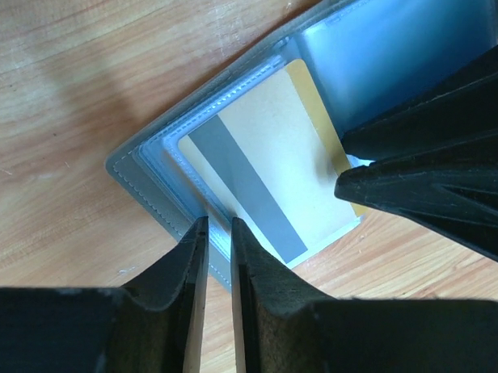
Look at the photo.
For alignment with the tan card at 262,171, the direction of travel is right.
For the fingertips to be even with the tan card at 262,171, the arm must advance 1 centimeter.
